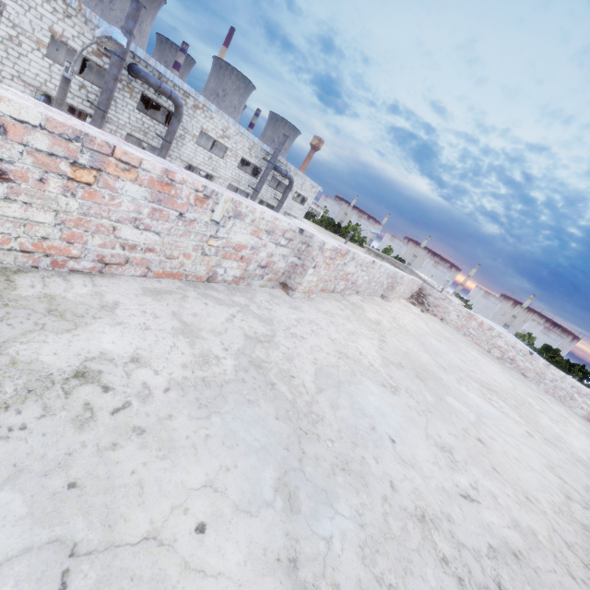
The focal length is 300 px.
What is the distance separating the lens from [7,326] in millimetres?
1251

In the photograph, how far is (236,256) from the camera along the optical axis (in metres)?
2.77

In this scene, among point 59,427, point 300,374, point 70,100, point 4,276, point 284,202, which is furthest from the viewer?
point 284,202

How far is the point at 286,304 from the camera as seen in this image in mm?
3344

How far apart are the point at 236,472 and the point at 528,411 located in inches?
251

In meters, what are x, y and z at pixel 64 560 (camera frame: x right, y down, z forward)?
(-0.60, 0.69, 0.77)

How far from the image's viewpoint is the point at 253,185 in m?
28.5

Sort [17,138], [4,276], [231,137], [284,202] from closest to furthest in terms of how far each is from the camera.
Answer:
[17,138]
[4,276]
[231,137]
[284,202]

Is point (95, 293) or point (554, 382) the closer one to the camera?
point (95, 293)

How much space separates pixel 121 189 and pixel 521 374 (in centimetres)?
1192

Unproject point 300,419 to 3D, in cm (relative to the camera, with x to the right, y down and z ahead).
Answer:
(3, 74, 176)

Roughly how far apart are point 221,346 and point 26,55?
67.7 ft

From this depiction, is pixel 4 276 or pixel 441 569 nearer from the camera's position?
pixel 441 569

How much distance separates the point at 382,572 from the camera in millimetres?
1215

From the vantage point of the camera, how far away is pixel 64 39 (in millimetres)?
14438

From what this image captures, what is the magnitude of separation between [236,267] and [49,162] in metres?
1.62

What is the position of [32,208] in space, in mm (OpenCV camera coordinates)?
(-1314, -432, 1478)

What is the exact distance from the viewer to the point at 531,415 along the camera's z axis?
5312mm

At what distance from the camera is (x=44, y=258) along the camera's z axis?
1.65 meters

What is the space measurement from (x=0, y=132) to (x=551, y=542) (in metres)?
4.01

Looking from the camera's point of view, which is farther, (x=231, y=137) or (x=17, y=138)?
(x=231, y=137)

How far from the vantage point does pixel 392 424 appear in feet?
7.57

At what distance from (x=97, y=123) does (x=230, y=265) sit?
19.3 meters
